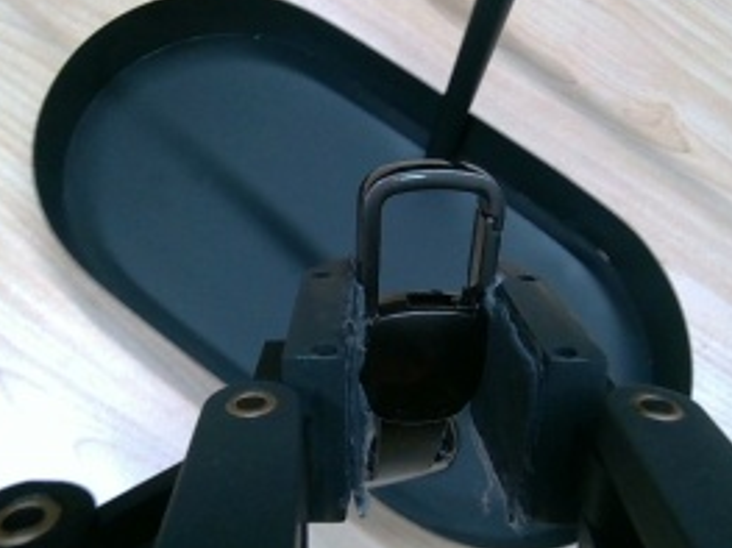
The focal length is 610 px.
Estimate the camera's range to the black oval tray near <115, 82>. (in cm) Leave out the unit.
29.0
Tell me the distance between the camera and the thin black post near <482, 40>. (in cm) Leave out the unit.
20.7
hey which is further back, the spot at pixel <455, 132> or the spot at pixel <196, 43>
spot at pixel <196, 43>
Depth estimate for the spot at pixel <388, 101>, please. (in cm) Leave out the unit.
29.2
